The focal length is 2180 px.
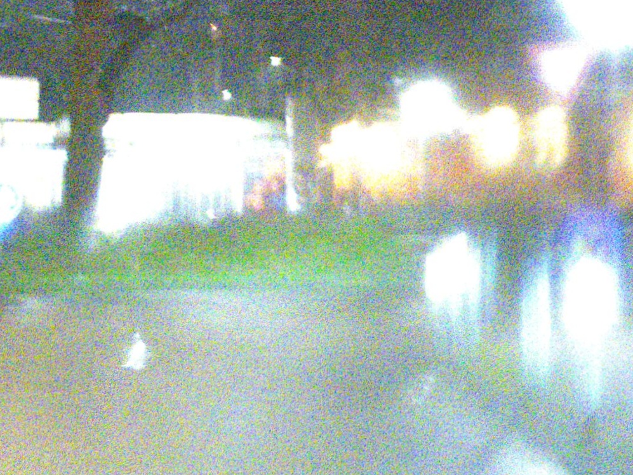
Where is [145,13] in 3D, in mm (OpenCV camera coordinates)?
(-2850, -3724, 36287)

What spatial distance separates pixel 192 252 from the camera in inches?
1277

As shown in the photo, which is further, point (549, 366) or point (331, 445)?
point (549, 366)

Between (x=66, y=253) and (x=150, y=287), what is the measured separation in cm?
133

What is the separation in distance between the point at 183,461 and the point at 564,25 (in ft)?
41.1

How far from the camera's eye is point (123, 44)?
3182 cm

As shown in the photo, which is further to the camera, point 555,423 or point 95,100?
point 95,100

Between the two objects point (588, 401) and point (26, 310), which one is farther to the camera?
point (26, 310)

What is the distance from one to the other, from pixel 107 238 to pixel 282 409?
59.9 feet

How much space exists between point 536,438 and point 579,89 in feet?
33.8

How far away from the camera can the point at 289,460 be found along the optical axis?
11.6 m

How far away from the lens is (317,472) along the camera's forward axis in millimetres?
11438

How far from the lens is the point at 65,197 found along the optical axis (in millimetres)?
31891

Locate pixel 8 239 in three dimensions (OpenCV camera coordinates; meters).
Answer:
(-4.51, 0.03, 31.84)

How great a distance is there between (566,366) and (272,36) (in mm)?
19749

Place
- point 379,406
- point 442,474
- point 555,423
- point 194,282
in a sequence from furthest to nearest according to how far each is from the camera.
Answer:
point 194,282 > point 379,406 > point 555,423 > point 442,474

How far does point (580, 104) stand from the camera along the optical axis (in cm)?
2307

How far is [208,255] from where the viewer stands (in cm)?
3200

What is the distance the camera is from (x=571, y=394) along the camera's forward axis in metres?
13.9

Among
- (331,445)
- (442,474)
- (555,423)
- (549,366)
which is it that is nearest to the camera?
(442,474)

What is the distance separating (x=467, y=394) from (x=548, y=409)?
5.74ft

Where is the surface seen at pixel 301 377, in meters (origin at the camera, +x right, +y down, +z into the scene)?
(-0.12, 1.07, 16.66)

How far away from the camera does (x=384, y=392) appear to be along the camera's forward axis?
1507cm
